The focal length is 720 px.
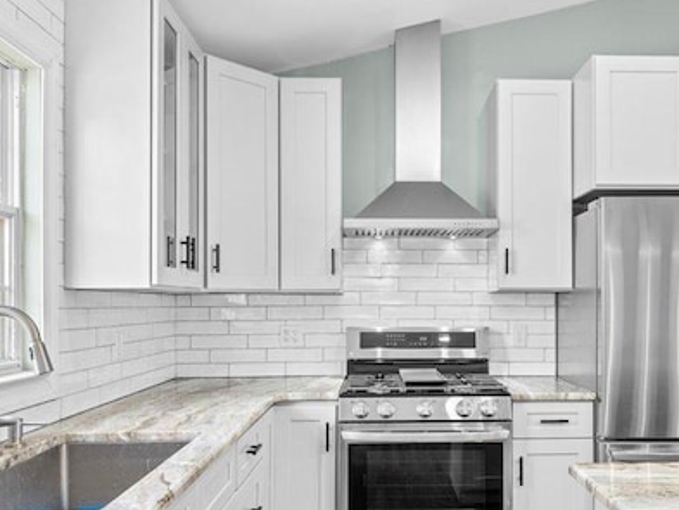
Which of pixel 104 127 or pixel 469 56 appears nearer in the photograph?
pixel 104 127

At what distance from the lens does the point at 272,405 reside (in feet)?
10.5

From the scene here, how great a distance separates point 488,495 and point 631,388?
0.80 m

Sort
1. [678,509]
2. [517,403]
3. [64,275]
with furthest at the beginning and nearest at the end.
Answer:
[517,403], [64,275], [678,509]

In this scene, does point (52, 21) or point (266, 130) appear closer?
point (52, 21)

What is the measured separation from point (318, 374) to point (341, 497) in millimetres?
901

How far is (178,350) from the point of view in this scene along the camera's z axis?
158 inches

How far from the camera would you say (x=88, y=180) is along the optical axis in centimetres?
274

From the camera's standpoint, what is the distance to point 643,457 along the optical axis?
120 inches

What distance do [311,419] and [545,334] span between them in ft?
4.72

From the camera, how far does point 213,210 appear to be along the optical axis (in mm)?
3457

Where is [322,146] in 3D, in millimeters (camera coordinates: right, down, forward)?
(-82, -547, 3722)

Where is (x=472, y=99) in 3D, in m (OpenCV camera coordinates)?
(0.74, -0.86, 4.02)

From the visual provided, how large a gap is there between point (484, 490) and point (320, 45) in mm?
2385

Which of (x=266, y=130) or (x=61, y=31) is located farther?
(x=266, y=130)

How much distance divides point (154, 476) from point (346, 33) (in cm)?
268

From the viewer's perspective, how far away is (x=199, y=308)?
404cm

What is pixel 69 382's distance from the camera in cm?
267

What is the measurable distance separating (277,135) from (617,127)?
1.65m

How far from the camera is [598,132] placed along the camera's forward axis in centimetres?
331

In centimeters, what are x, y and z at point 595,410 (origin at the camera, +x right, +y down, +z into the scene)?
(117, 71, 317)

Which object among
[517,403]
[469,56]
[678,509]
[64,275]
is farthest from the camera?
[469,56]

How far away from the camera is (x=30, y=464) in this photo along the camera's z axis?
6.85 feet
